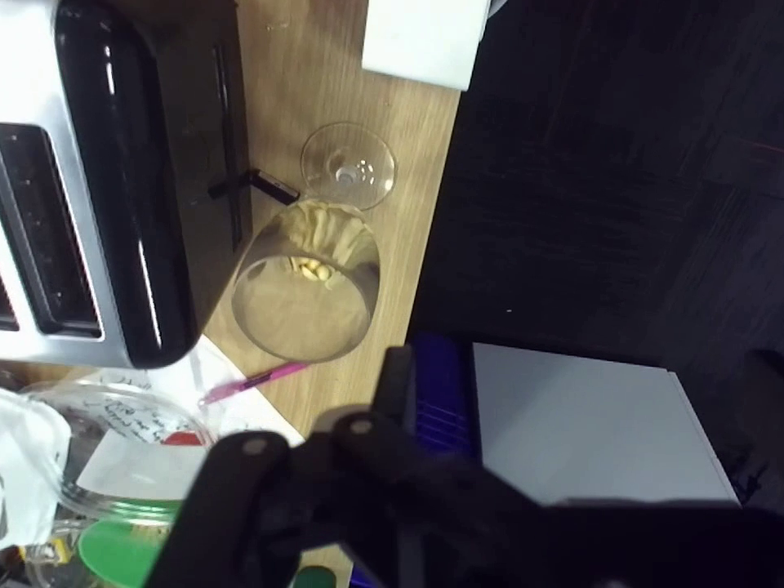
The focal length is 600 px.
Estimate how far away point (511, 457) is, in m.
1.286
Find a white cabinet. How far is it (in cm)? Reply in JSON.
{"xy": [592, 442], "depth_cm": 140.8}
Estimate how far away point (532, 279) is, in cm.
157.9
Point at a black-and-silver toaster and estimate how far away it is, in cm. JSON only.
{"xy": [131, 188], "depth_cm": 32.8}
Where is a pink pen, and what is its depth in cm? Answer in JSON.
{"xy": [254, 381], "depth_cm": 65.1}
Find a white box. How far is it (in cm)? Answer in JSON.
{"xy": [429, 41], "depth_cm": 40.7}
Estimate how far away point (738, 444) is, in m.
2.027
